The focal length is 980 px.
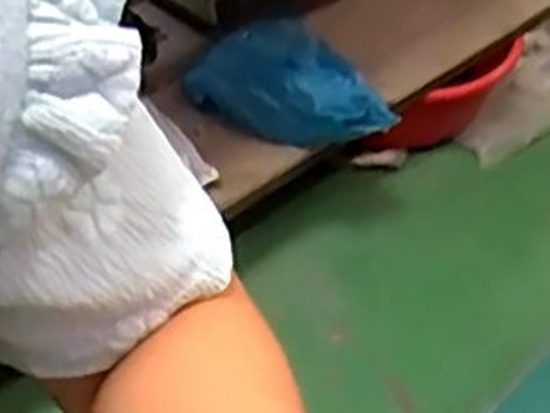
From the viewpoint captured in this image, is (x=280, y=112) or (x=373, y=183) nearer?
(x=280, y=112)

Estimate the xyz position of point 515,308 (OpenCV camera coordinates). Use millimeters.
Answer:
(384, 163, 1570)

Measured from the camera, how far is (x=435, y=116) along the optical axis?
1.588 metres

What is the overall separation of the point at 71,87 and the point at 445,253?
142.2cm

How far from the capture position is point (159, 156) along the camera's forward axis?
0.346m

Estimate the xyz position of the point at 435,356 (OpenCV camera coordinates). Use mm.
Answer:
(258, 241, 1578)

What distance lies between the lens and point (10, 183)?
0.262 meters

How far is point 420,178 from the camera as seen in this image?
1.693 meters

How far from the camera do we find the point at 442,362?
5.167 ft

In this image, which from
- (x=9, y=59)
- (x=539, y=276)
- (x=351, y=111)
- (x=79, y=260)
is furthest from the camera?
(x=539, y=276)

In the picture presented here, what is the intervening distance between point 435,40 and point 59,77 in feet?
4.997

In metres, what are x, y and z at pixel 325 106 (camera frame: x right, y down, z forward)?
(0.066, -0.133, 1.296)

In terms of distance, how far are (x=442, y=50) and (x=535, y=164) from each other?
0.838 ft

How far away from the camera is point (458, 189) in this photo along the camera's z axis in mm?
1665

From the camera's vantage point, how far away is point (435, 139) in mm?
1586

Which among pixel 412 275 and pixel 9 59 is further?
pixel 412 275

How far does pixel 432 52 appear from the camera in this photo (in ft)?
5.576

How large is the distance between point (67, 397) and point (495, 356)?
1.264 m

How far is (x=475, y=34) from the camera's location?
1.720 metres

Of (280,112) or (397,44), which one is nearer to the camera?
(280,112)

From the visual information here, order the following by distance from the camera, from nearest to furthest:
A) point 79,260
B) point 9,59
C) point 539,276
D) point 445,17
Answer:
point 9,59
point 79,260
point 539,276
point 445,17

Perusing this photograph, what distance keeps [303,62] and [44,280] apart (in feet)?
3.597

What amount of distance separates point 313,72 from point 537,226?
508 millimetres
